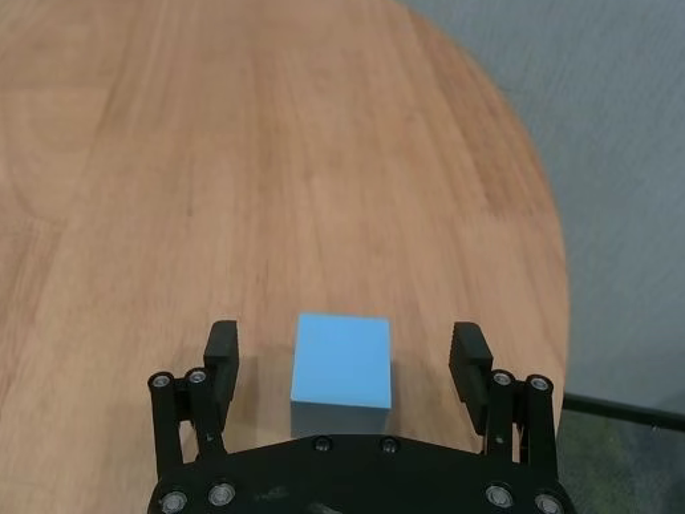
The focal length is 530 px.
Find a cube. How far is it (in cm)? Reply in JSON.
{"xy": [341, 360], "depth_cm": 16.1}
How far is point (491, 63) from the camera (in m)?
0.507
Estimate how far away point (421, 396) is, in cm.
18.5
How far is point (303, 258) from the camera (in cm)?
22.6
